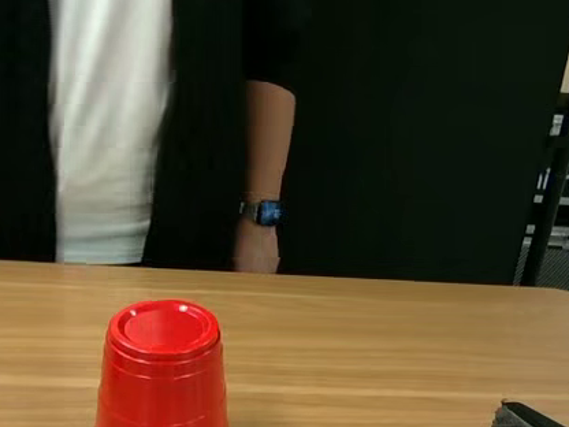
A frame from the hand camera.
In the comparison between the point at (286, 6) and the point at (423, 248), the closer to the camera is the point at (286, 6).
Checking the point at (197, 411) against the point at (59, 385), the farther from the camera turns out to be the point at (59, 385).
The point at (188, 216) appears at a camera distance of 67.1 centimeters.
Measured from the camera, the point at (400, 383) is 45.8 centimeters away.
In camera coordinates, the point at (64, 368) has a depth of 42.0 centimeters.
